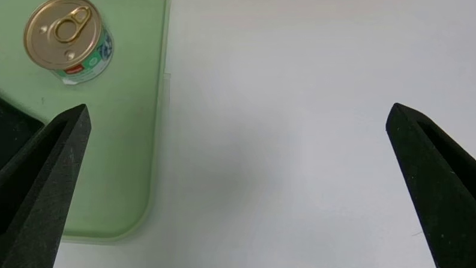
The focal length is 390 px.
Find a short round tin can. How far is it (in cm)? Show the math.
Position in the image: (68, 39)
Edge pixels: (47, 1), (87, 80)
Apparent size = sqrt((87 - 47)**2 + (80 - 1)**2) = 89 px
Actual size ~ 7.2 cm
Distance = focal length * actual size / apparent size = 390 * 7.2 / 89 = 31.6 cm
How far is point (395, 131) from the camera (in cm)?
11.6
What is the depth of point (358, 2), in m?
0.326
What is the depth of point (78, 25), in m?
0.312
